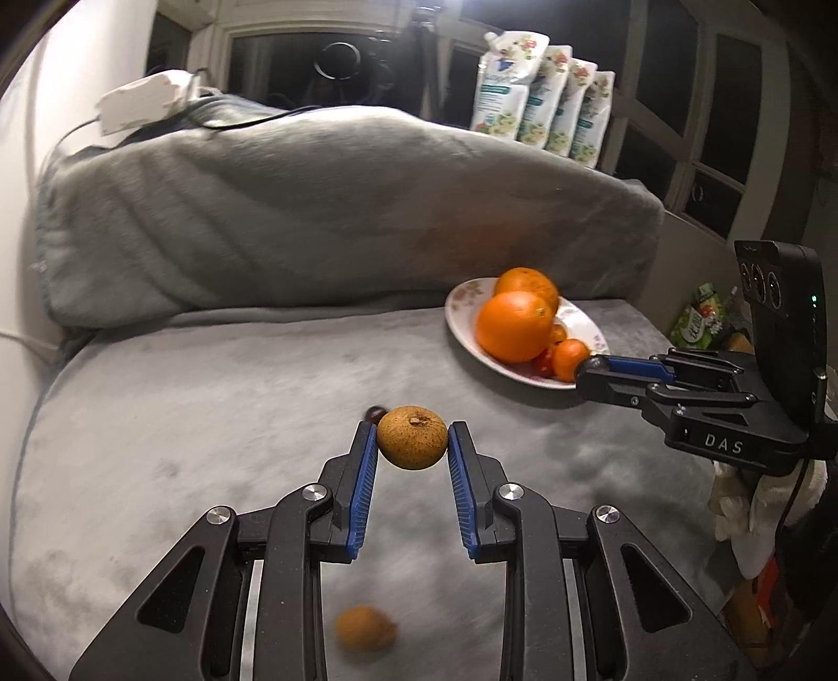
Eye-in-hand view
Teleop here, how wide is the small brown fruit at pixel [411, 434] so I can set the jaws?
2.5 cm
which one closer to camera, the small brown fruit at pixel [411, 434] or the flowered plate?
the small brown fruit
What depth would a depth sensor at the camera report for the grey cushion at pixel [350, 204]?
25.1 cm
